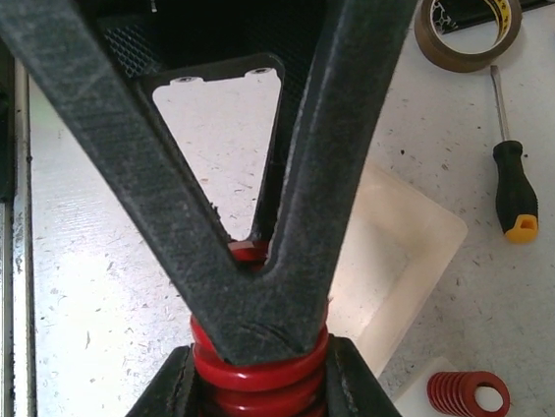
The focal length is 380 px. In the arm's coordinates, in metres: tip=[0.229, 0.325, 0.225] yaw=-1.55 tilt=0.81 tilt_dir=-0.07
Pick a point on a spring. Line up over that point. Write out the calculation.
Spring: pixel (262, 412)
Spot straight below the gripper: (256, 361)
Error right in the image ≈ 0.000 m
Error up in the image ≈ -0.009 m
Image right, in the arm's axes = (cos(yaw), sin(yaw)) = (cos(-1.55), sin(-1.55)) = (0.021, -1.000)
Image up, in the arm's axes = (-sin(yaw), cos(yaw)) = (1.000, 0.021)
Move = error right × image right + error up × image up = 0.000 × (0.021, -1.000) + (-0.009) × (1.000, 0.021) = (-0.009, 0.000) m
New position = tip + move = (0.229, 0.325) + (-0.009, 0.000) = (0.220, 0.325) m
Distance to move = √((-0.009)² + 0.000²) = 0.009 m
Already lined up (within 0.02 m)? 0.009 < 0.02, so yes
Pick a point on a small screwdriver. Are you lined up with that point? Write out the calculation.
Small screwdriver: pixel (516, 199)
Spot straight below the gripper: (256, 361)
Error right in the image ≈ 0.238 m
Error up in the image ≈ 0.132 m
Image right, in the arm's axes = (cos(yaw), sin(yaw)) = (cos(-1.55), sin(-1.55)) = (0.021, -1.000)
Image up, in the arm's axes = (-sin(yaw), cos(yaw)) = (1.000, 0.021)
Move = error right × image right + error up × image up = 0.238 × (0.021, -1.000) + 0.132 × (1.000, 0.021) = (0.137, -0.235) m
New position = tip + move = (0.229, 0.325) + (0.137, -0.235) = (0.366, 0.090) m
Distance to move = √(0.137² + (-0.235)²) = 0.272 m
Lined up (within 0.02 m)? 0.272 ≥ 0.02, so no
